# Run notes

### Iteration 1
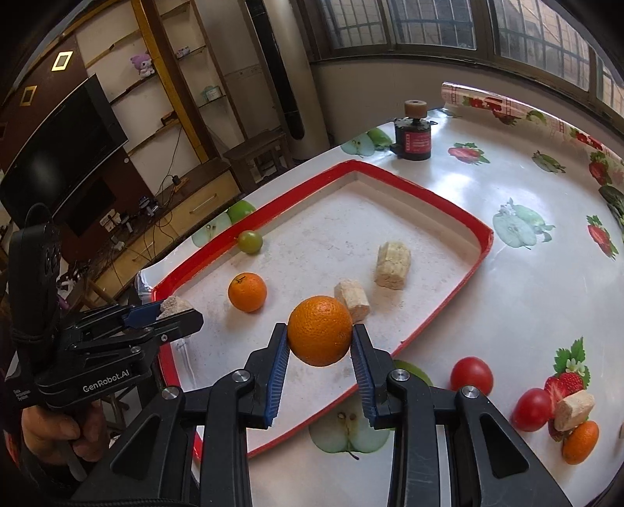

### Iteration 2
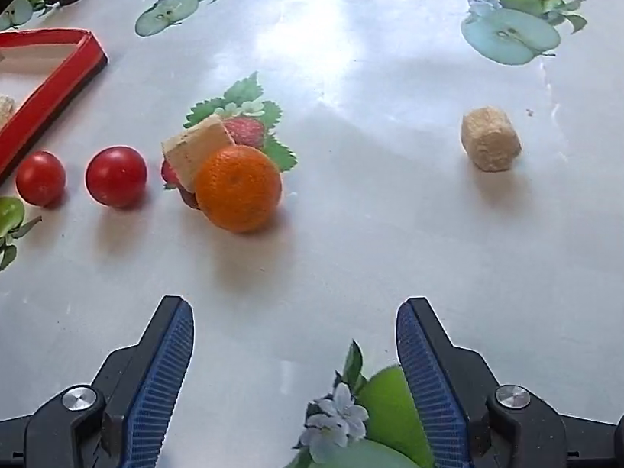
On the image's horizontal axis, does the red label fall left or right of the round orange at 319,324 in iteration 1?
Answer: Right
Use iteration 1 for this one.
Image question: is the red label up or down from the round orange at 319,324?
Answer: Up
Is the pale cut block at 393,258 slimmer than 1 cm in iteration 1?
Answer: No
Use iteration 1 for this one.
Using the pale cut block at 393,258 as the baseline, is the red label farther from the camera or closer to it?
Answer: Farther
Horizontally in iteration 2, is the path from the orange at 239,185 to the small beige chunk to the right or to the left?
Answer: Right
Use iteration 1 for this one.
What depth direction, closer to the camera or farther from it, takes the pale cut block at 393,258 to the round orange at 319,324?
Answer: Closer
